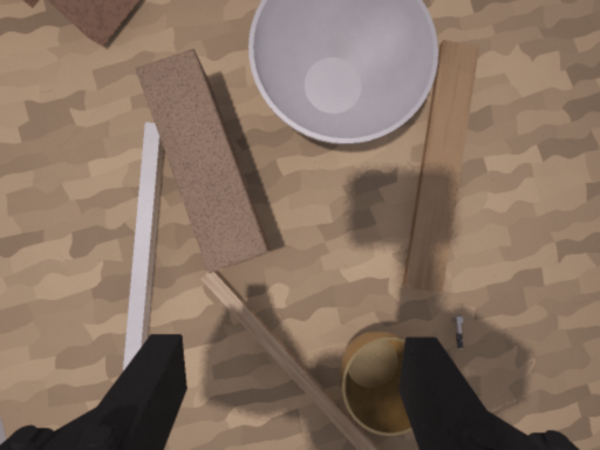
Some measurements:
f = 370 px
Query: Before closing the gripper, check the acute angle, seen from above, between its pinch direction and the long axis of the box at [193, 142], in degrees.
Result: 69
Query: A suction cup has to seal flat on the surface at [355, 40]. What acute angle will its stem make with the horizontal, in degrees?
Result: 43
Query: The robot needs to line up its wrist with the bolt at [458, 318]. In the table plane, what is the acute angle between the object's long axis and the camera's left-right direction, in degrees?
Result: 85
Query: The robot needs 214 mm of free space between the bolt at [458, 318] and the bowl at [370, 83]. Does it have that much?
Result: no
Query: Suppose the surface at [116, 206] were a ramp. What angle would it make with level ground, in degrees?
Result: 0
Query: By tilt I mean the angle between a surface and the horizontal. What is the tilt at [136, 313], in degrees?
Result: 0
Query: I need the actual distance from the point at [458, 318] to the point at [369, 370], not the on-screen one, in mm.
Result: 63
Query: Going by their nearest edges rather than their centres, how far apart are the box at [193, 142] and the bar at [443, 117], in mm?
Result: 84
